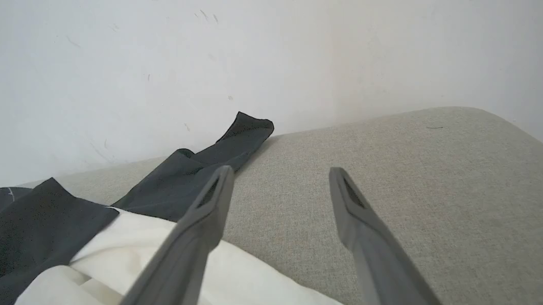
As for the point at (484, 39) and the point at (23, 236), the farther away is the point at (484, 39).
Judging by eye, the point at (265, 112) is 54.4 cm from the camera.
Comparing the point at (380, 295) with the point at (416, 104), the nearer to the camera is the point at (380, 295).
The distance separating the point at (416, 104) and the point at (265, 112) is roughly 31.6 cm.
